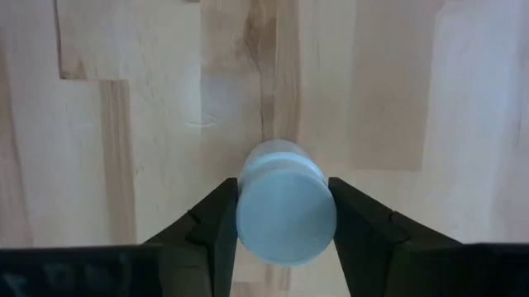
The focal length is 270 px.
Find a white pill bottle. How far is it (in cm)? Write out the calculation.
Pixel: (286, 206)
Edges: (238, 200), (335, 205)
Size in pixels = √((335 - 238)² + (205 - 200)²) = 97 px
Physical size ≈ 3.3 cm
Depth = focal length · physical size / size in pixels = 270 · 3.3 / 97 = 9.2 cm
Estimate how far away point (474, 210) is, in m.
0.166
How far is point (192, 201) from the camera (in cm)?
17.2
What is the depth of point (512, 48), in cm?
15.5
